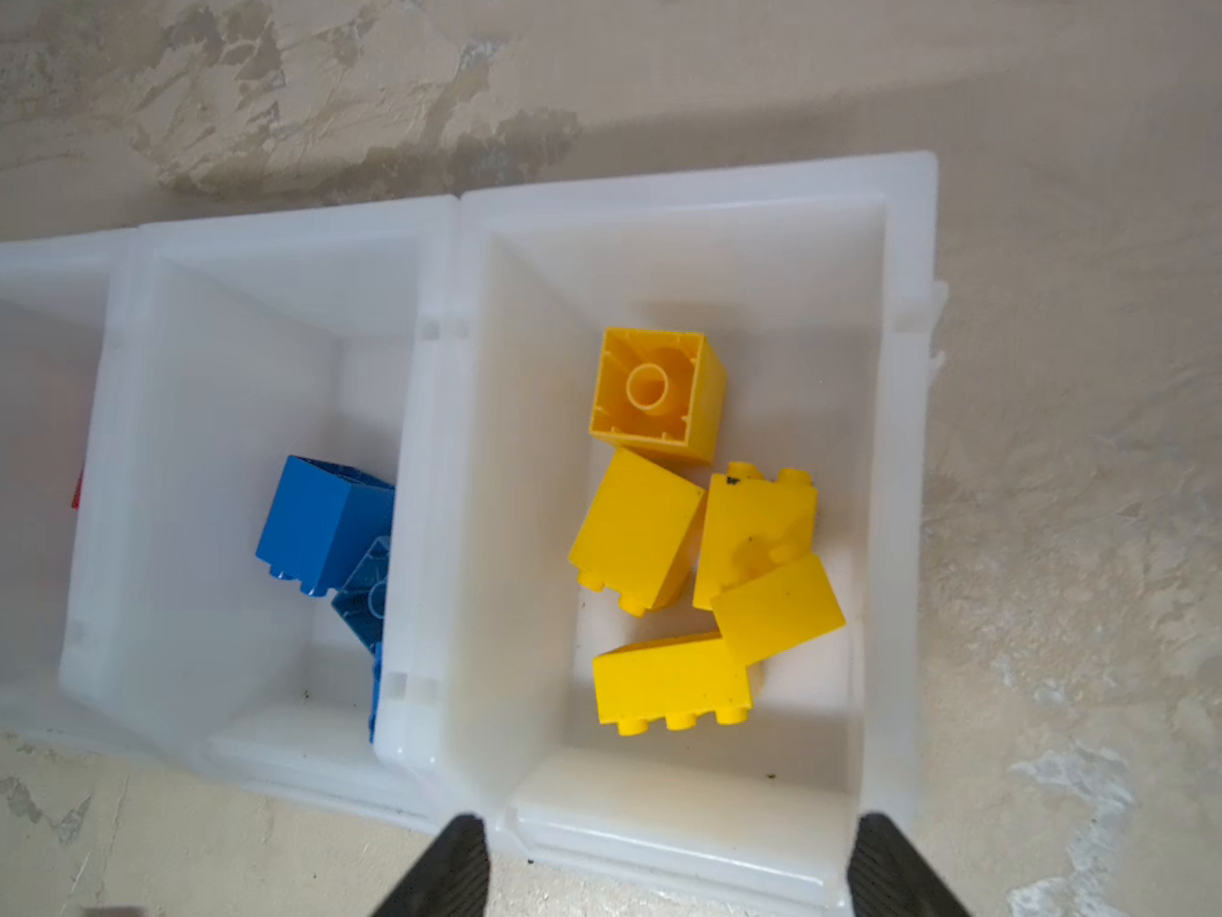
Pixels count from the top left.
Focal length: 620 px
Query: Once the image is turned upside down by a half-turn rotation, is the yellow brick seen at x=634, y=550 on the left or right of the blue lego seen at x=329, y=517?
Result: Left
Query: Would moving the gripper rightward in the image take it from the blue lego seen at x=329, y=517 toward the yellow brick seen at x=634, y=550?
Result: Yes
